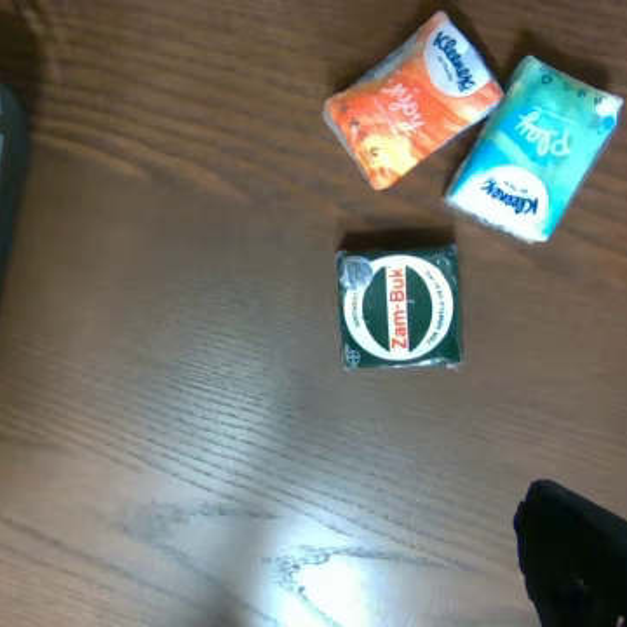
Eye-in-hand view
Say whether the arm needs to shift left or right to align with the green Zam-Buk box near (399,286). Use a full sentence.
In the photo, the green Zam-Buk box near (399,286) is found to the right of the gripper.
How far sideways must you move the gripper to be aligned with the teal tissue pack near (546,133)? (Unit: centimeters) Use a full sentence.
The horizontal offset in the image from the tool tip to the teal tissue pack near (546,133) is 14.4 cm to the right.
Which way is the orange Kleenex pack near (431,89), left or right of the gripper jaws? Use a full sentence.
In this image, the orange Kleenex pack near (431,89) sits on the gripper's right.
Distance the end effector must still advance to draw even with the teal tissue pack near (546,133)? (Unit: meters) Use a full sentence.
The axial distance from the jaws to the teal tissue pack near (546,133) is 0.205 m.
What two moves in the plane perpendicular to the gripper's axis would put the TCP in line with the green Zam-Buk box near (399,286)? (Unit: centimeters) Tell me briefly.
Go 8.3 cm to the right and 4.4 cm down.
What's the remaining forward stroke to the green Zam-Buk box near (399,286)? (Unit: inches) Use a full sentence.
In the gripper's forward direction, the gap from the tips to the green Zam-Buk box near (399,286) measures 7.8 in.
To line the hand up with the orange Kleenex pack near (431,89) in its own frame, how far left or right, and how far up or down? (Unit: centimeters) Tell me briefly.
It's 9.1 cm to the right and 5.0 cm up.
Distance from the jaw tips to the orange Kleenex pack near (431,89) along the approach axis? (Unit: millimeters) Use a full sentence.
For the fingertips to be even with the orange Kleenex pack near (431,89), the arm must advance 217 mm.
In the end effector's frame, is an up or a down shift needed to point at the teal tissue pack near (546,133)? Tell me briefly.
Move up.
